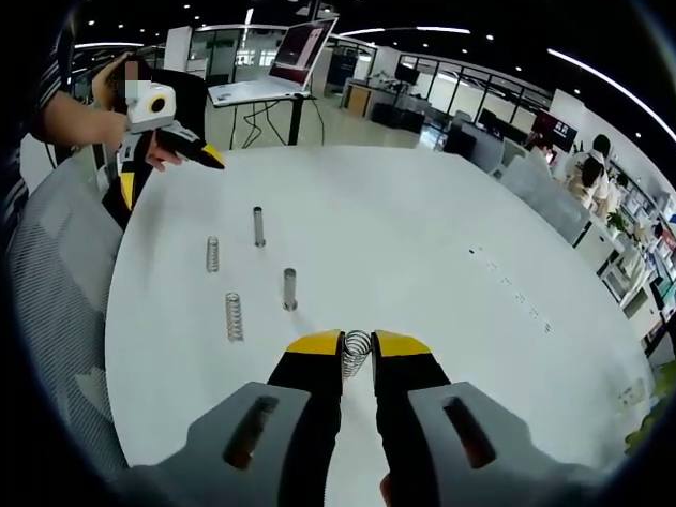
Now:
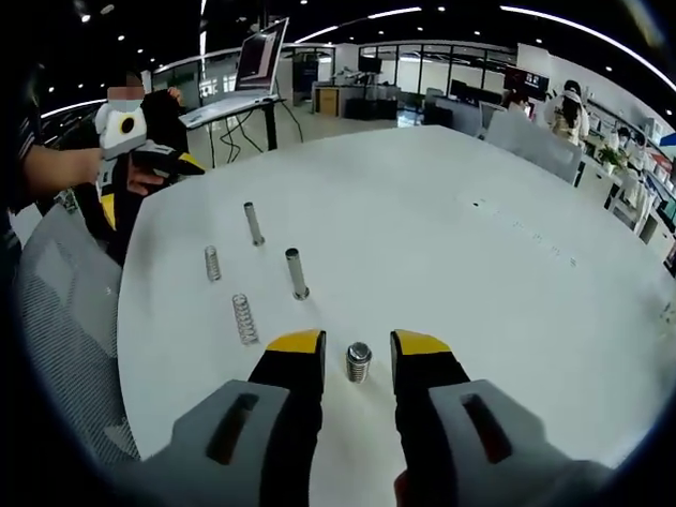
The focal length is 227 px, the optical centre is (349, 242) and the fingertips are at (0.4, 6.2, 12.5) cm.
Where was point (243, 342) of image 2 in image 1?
[229, 337]
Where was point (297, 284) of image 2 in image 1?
[287, 296]
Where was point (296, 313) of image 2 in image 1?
[283, 321]
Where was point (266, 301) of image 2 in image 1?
[257, 303]
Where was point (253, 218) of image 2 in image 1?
[259, 222]
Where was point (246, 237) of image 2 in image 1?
[250, 236]
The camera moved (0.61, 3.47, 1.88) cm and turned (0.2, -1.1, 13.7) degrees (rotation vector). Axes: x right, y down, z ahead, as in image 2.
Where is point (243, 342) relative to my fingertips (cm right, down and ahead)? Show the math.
Same point in image 1: (229, 337)
Lens distortion: too large to triangulate
Depth by eye ≈ 18.4 cm
Right of the camera ≈ -10.1 cm
Down from the camera ≈ 9.5 cm
From the fingertips = (right, down, depth) - fingertips = (-10.1, 9.5, 18.4) - (0.4, 6.2, 12.5) = (-10.5, 3.3, 5.9) cm
Between the fingers? no
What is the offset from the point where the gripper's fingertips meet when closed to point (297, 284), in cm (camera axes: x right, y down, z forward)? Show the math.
Same point in image 1: (287, 296)
Lens distortion: too large to triangulate
Depth by eye ≈ 22.3 cm
Right of the camera ≈ -5.3 cm
Down from the camera ≈ 4.3 cm
From the fingertips = (right, down, depth) - fingertips = (-5.3, 4.3, 22.3) - (0.4, 6.2, 12.5) = (-5.7, -1.9, 9.8) cm
Between the fingers? no
